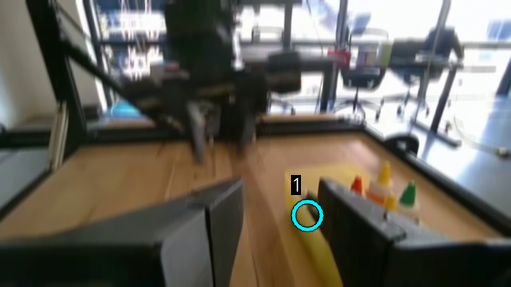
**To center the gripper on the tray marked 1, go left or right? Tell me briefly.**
Horizontally, the tray marked 1 is offset from the gripper to the right.

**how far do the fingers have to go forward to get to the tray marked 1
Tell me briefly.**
The axial distance from the jaws to the tray marked 1 is 17.0 cm.

